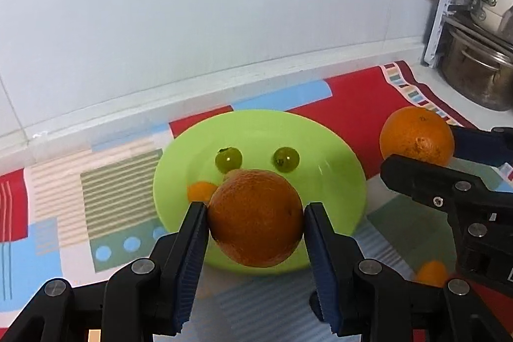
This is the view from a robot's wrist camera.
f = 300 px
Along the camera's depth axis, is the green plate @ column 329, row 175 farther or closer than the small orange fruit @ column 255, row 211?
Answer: Farther
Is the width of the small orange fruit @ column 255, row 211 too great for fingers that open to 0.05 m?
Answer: No
